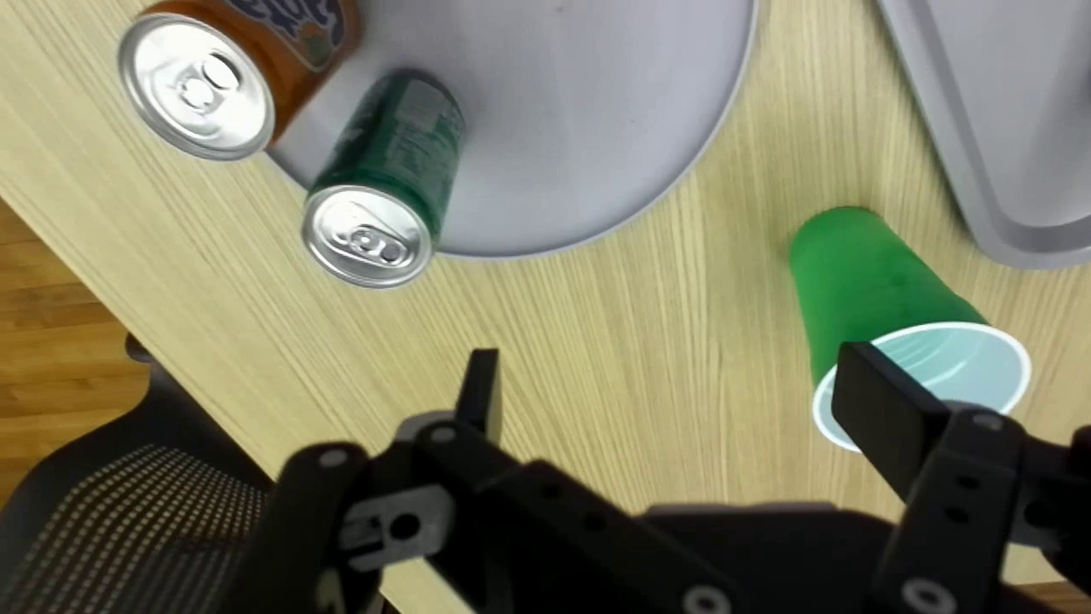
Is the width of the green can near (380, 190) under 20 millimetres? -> nope
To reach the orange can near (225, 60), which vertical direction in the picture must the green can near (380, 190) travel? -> up
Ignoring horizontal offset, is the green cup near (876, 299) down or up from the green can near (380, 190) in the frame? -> down
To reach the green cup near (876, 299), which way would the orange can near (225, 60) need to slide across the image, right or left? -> right
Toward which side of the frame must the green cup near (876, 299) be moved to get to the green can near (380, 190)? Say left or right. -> left
